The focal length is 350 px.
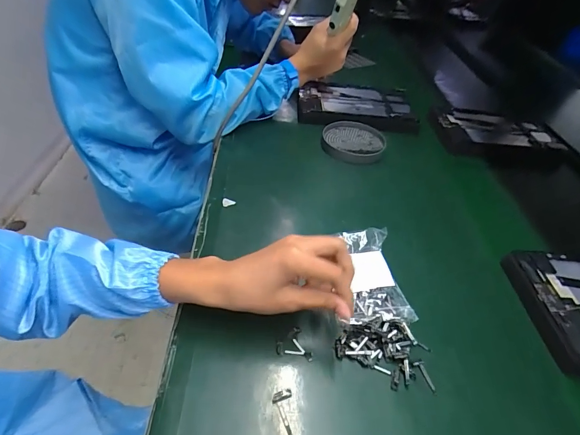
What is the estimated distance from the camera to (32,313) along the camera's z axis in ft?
1.085

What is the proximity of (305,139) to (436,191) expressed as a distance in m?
0.297

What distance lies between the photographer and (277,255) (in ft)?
1.018

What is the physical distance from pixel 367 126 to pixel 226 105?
27.7 cm

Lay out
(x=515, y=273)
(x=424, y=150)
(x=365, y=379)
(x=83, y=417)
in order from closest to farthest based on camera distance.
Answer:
1. (x=365, y=379)
2. (x=83, y=417)
3. (x=515, y=273)
4. (x=424, y=150)

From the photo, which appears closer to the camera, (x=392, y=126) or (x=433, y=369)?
(x=433, y=369)

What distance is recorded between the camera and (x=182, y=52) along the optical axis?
1.851ft

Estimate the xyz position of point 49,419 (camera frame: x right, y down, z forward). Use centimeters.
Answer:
(-23.4, 19.6, 33.9)

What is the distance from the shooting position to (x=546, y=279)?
1.417 feet

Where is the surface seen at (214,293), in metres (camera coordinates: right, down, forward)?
(-0.069, 0.070, 0.321)

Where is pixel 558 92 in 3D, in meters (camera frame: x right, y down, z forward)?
(1.110, -0.515, 1.444)

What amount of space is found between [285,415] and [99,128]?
59.8 cm

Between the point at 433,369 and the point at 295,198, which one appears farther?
the point at 295,198

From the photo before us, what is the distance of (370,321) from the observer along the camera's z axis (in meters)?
0.362

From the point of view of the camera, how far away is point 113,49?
22.51 inches

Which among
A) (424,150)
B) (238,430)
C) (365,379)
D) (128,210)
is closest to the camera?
(238,430)

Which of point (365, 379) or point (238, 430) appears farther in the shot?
point (365, 379)

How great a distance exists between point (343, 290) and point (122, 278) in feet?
0.668

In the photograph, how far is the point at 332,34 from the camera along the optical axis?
2.160ft

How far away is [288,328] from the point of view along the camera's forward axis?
14.21 inches

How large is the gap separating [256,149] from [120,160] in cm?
28.9

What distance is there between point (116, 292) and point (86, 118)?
0.470m

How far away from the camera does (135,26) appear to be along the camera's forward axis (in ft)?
1.779
